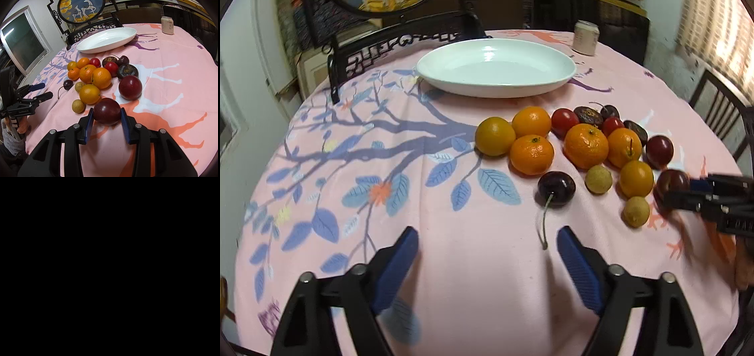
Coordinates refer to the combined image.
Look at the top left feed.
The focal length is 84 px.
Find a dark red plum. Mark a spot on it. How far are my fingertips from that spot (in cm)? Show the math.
Where the fingertips would meet: pixel (108, 112), depth: about 12.9 cm
Dark red plum: pixel (107, 111), depth: about 10.0 cm
Forward = object depth - fingertip depth = 10.0 - 12.9 = -2.9 cm
Right of the fingertips: about -0.2 cm
Down from the fingertips: about -0.9 cm
Straight-line distance = sqrt(forward^2 + right^2 + down^2) = sqrt((-2.9)^2 + (-0.2)^2 + (-0.9)^2) = 3.0 cm
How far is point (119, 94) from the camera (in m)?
0.150
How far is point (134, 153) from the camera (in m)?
0.083
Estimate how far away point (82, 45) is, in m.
0.338
